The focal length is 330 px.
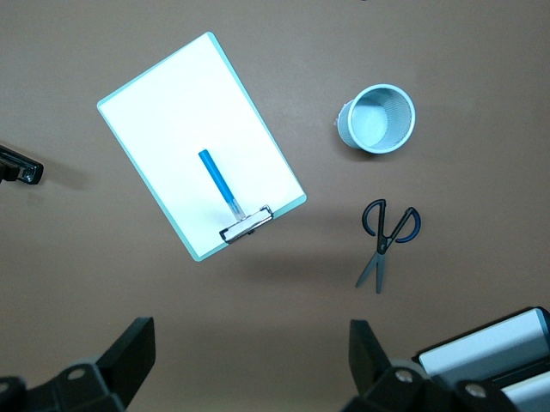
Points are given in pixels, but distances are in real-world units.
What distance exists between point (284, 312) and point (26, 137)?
20.79 inches

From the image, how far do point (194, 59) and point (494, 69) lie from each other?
470 mm

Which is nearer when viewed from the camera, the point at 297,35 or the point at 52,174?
the point at 297,35

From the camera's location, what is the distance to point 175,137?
542mm

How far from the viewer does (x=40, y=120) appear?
544 mm

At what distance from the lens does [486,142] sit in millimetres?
531

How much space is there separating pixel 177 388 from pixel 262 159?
453 millimetres

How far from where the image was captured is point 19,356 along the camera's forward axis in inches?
24.11

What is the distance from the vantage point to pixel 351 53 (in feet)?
1.69

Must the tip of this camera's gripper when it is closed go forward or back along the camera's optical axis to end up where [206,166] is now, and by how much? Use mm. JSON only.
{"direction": "forward", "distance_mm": 371}

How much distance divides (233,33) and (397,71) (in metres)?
0.26

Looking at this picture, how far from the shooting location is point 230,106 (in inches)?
20.96

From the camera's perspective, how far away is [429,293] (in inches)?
22.56

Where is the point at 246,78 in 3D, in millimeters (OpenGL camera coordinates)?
(-49, 205, -526)

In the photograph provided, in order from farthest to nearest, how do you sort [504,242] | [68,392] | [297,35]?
[504,242]
[297,35]
[68,392]

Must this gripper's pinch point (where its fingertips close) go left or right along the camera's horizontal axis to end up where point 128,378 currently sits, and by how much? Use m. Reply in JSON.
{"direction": "left", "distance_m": 0.045}

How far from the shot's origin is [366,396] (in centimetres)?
9.4

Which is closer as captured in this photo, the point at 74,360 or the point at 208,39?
the point at 208,39

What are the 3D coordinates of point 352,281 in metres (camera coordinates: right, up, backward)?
(0.131, -0.127, -0.573)

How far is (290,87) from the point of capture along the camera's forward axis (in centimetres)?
52.7

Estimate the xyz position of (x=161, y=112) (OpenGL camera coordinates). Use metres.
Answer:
(-0.188, 0.153, -0.537)

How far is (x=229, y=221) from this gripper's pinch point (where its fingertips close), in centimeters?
40.5

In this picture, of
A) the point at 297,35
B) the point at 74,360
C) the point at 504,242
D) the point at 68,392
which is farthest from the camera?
the point at 74,360

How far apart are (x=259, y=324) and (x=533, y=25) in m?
0.65

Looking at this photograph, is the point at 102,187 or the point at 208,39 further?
the point at 102,187

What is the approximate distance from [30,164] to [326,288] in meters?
0.54

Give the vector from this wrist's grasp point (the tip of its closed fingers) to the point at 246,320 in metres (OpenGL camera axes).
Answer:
(-0.044, -0.142, -0.427)
